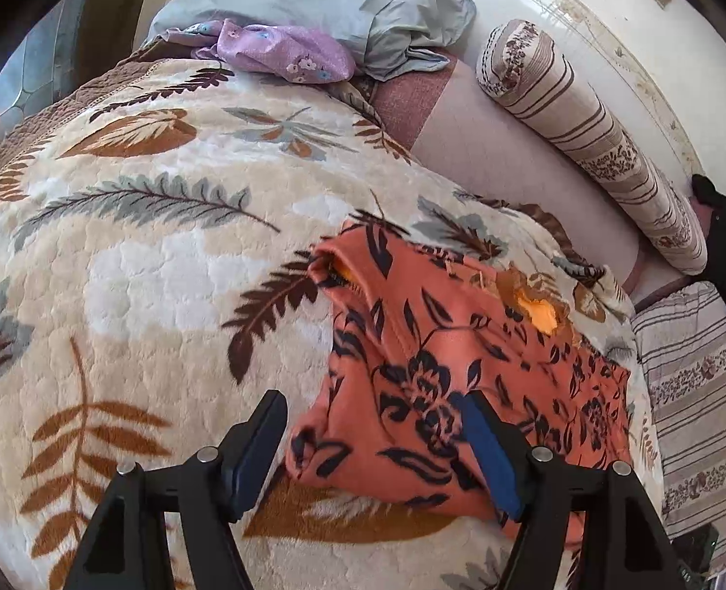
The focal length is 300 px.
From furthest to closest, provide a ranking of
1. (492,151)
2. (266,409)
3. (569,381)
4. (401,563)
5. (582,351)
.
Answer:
(492,151), (582,351), (569,381), (401,563), (266,409)

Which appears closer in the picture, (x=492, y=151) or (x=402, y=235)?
(x=402, y=235)

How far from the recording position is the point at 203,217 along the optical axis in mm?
203

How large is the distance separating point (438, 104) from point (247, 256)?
41.8 cm

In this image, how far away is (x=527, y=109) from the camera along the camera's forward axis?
0.36 m

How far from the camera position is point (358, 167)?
13.30 inches

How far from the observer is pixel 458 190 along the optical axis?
449 mm

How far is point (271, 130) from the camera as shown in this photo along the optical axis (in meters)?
0.32

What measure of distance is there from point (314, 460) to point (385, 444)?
1.56 inches

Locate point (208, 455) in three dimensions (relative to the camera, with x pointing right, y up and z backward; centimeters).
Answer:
(-4.4, -4.4, -6.7)

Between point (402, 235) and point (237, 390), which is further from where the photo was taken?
point (402, 235)

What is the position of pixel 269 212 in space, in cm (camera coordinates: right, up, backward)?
(-7.7, 6.9, -23.4)

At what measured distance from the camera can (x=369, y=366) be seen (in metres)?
0.17

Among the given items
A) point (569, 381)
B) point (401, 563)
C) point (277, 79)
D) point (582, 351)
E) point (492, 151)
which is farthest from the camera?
point (492, 151)

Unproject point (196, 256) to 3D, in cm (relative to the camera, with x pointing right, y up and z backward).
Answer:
(-11.5, 2.8, -18.3)

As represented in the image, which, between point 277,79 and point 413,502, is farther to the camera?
point 277,79

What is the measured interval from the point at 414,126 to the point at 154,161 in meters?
0.40

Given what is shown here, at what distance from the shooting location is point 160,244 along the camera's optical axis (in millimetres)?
174

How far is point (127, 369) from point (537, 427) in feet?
0.94

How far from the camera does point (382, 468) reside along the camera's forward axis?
0.14m

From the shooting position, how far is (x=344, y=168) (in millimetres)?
322

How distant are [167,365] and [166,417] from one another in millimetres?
29

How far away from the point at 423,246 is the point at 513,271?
0.12 m
